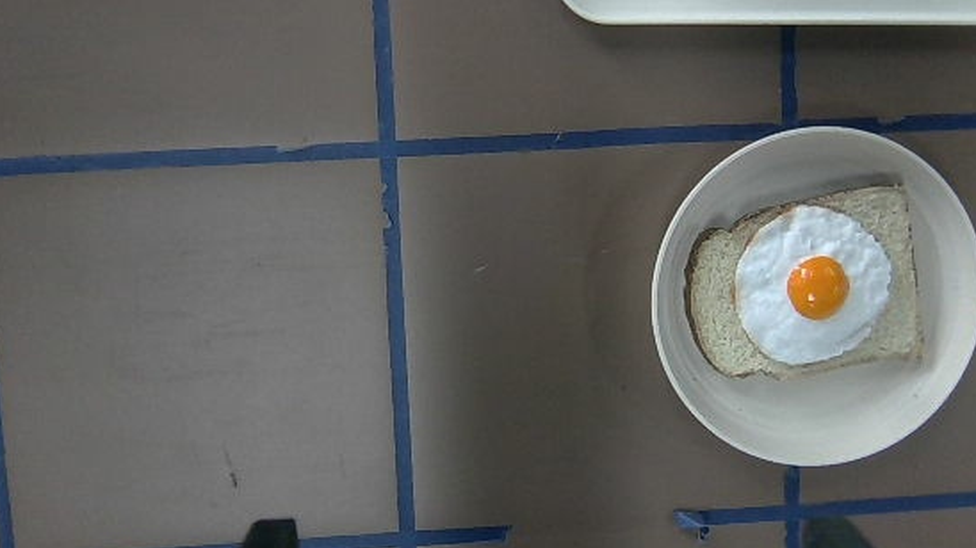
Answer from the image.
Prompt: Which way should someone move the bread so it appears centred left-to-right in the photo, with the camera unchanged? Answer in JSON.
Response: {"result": "left"}

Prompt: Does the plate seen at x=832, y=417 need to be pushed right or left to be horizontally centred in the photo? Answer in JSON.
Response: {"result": "left"}

